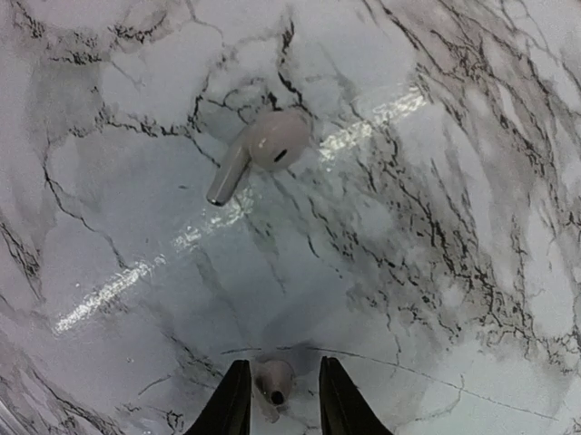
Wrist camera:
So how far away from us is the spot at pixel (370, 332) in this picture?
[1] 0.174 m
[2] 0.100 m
2
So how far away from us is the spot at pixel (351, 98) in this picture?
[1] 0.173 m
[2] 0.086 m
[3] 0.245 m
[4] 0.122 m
2
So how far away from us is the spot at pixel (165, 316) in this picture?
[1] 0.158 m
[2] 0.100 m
2
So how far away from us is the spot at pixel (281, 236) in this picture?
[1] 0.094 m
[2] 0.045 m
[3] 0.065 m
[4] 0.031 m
1
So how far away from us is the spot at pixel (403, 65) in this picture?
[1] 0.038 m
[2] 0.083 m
2
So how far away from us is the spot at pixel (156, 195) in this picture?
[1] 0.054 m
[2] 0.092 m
2
